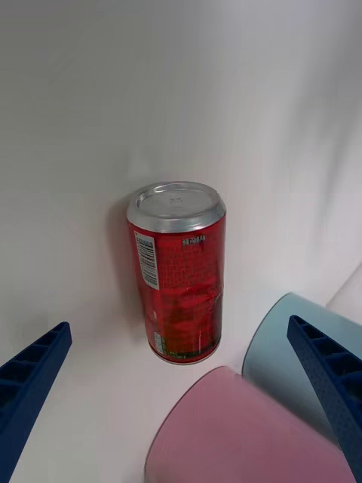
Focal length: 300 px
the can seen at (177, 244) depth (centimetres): 13.7
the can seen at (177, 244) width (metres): 0.048
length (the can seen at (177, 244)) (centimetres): 11.0
